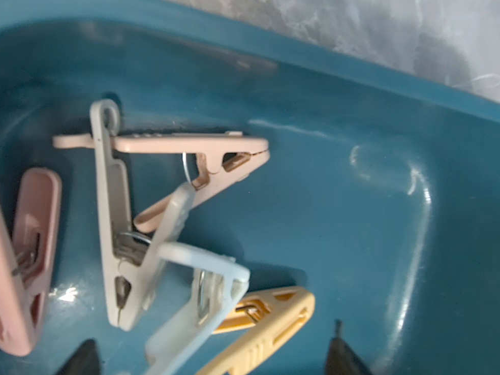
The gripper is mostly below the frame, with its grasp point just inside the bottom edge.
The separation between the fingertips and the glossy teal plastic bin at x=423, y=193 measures 0.154 metres.
